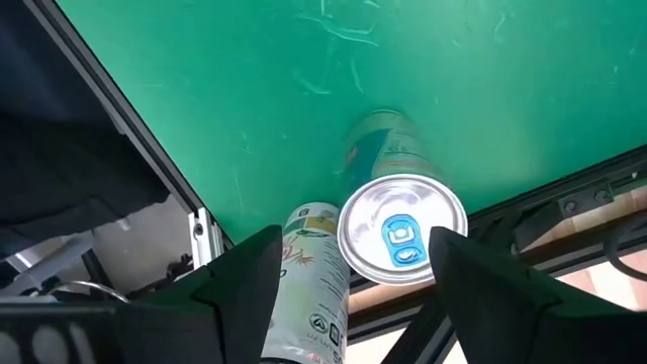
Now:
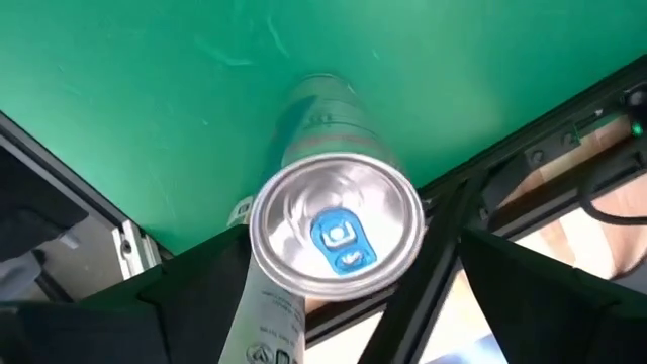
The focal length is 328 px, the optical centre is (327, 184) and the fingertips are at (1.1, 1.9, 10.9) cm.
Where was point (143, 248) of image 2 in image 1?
[211, 233]
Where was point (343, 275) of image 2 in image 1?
[398, 267]
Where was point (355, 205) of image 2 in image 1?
[417, 214]
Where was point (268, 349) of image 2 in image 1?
[325, 320]
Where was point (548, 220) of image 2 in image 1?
[576, 267]
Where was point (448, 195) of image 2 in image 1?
[482, 229]
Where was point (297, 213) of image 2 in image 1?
[374, 214]
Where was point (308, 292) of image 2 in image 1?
[370, 276]
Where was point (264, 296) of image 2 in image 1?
[322, 282]
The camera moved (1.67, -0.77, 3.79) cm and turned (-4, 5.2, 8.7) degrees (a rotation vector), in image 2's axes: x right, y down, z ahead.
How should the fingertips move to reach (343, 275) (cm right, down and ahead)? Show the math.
Match in image 1: (398, 267)
Lens distortion: small
Without the rotation = (398, 267) rotated by (4, -5.2, -8.7) degrees = (376, 233)
Parallax in y = 233 - 275 = -42 px
Pixels from centre = 233 - 184 = 49 px
Depth = (focal length × move down - pixels from centre × move ahead) / parallax = (328 × (-0.77) - 49 × 3.79) / (-42) = (-252.56 - 185.71) / (-42) = -438.27 / (-42) = 10.4 cm
Right of the camera = (x - centre x) × depth / focal length = (343 - 327) × 10.4 / 328 = 0.5 cm
Down from the camera = (y - centre y) × depth / focal length = (275 - 184) × 10.4 / 328 = 2.9 cm
Offset = (right, down, depth) - fingertips = (0.5, 2.9, 10.4) - (1.1, 1.9, 10.9) = (-0.6, 1.0, -0.5) cm
Between the fingers? yes
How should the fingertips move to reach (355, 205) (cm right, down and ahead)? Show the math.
Match in image 1: (417, 214)
Lens distortion: small
Without the rotation = (417, 214) rotated by (4, -5.2, -8.7) degrees = (387, 179)
Parallax in x = 387 - 355 = 32 px
Pixels from centre = 387 - 327 = 60 px
Depth = (focal length × move right - pixels from centre × move ahead) / parallax = (328 × 1.67 - 60 × 3.79) / 32 = (547.76 - 227.4) / 32 = 320.36 / 32 = 10.0 cm
Right of the camera = (x - centre x) × depth / focal length = (355 - 327) × 10.0 / 328 = 0.9 cm
Down from the camera = (y - centre y) × depth / focal length = (205 - 184) × 10.0 / 328 = 0.6 cm
Offset = (right, down, depth) - fingertips = (0.9, 0.6, 10.0) - (1.1, 1.9, 10.9) = (-0.2, -1.3, -0.9) cm
Between the fingers? maybe
